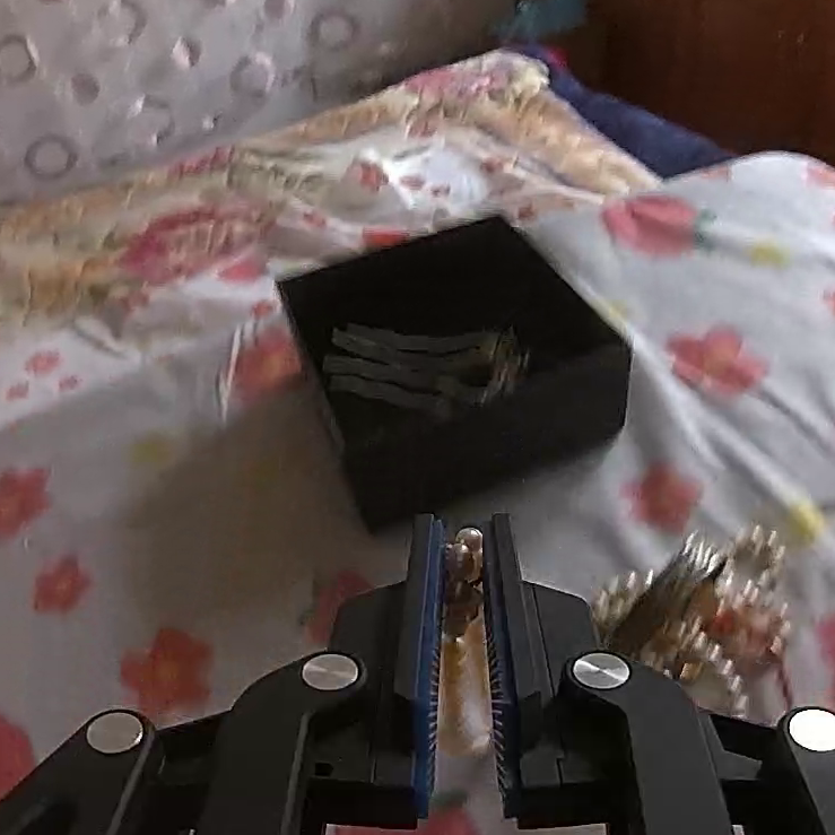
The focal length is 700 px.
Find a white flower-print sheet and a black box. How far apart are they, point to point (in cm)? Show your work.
White flower-print sheet: pixel (154, 540), depth: about 30.1 cm
Black box: pixel (479, 275), depth: about 38.0 cm
Gap across the image: about 20.5 cm
Depth gap = 38.0 - 30.1 = 7.9 cm
Distance = sqrt(gap across the image^2 + depth gap^2) = sqrt(20.5^2 + 7.9^2) = 22.0 cm
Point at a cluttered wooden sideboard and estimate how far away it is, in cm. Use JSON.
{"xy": [749, 50], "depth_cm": 147.3}
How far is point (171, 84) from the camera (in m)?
1.801
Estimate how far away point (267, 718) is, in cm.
7.0
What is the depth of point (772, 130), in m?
1.522
